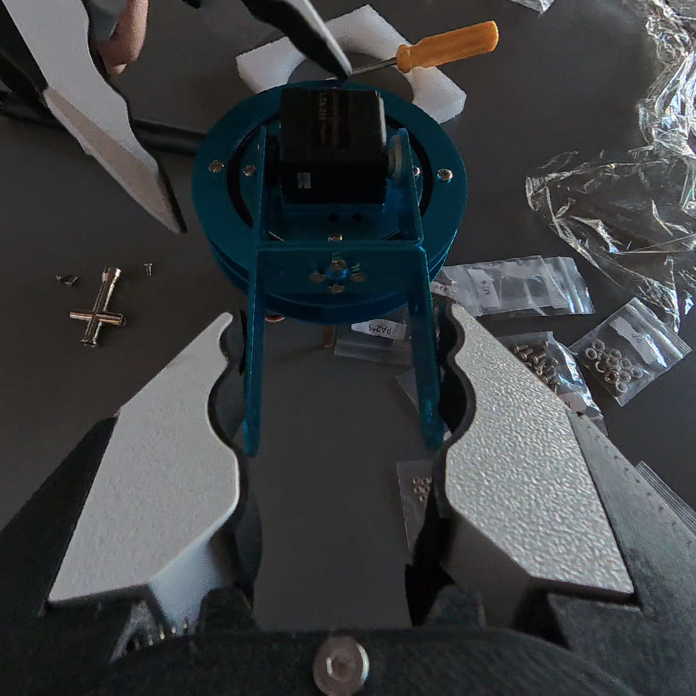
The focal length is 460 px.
Q: Is it the case that pixel x=15, y=249 is closer to the camera than pixel x=609, y=83? Answer yes or no.
A: Yes
Q: Need the farther of pixel x=26, y=576 and pixel x=131, y=46 from the camera. Tell me briefly.
A: I think pixel x=131, y=46.
Q: Give the 3D distance separating pixel x=131, y=46 and pixel x=170, y=322. Tell me briefly.
A: About 5.5 inches apart.
Q: Does pixel x=170, y=322 sit beyond the 20 inches mark from the camera? Answer yes or no.
A: No
Q: I'd like to know the distance between pixel x=62, y=334 and pixel x=26, y=576. Tell me briefly.
A: Estimated: 8.5 inches.
